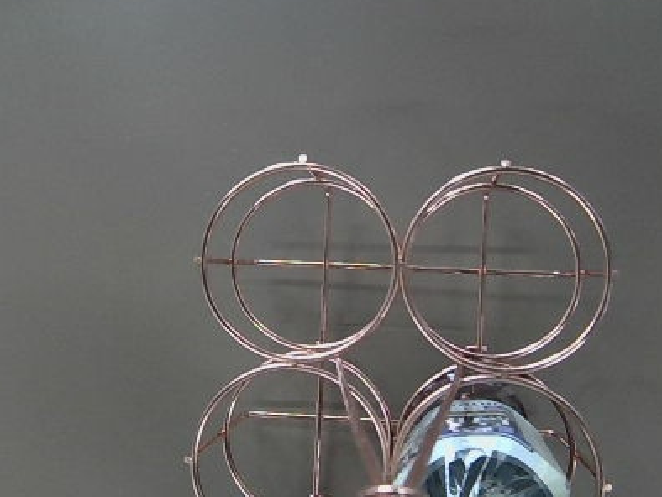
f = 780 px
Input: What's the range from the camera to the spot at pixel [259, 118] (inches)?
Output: 18.6 inches
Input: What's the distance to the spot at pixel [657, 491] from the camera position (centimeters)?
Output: 43.5 centimeters
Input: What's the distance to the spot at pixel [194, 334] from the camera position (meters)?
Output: 0.462 meters
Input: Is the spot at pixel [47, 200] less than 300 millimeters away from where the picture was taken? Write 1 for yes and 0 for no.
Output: 0
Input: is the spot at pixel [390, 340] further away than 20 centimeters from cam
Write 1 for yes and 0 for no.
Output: 1
